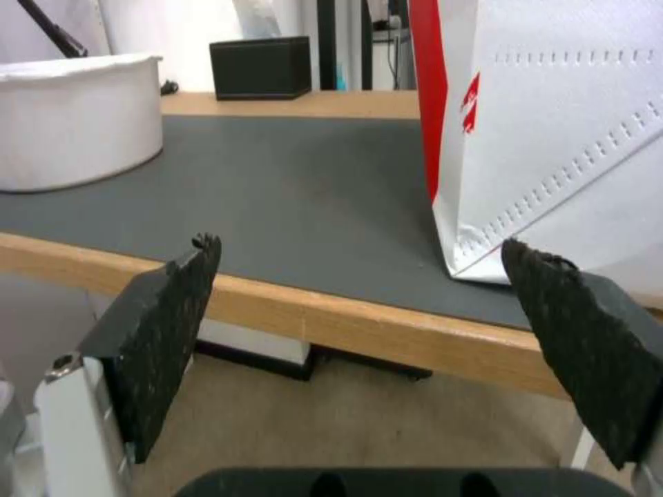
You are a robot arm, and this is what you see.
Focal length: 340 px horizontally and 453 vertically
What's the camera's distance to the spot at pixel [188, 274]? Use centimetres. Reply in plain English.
The distance between the lens and the spot at pixel [188, 274] is 10.2cm.
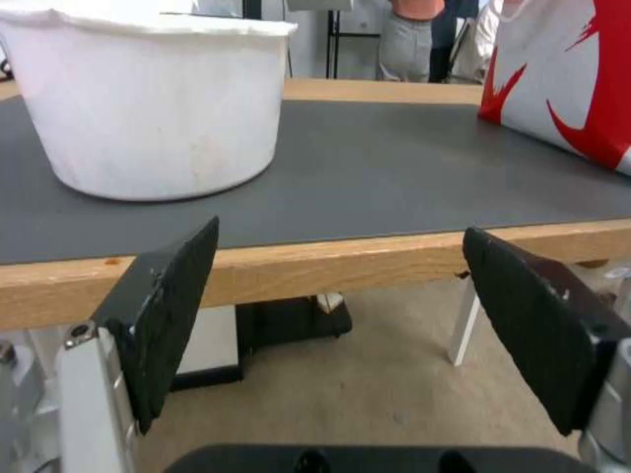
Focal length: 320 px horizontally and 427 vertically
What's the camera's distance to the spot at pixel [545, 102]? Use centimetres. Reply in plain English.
The distance between the lens and the spot at pixel [545, 102] is 40.2cm.
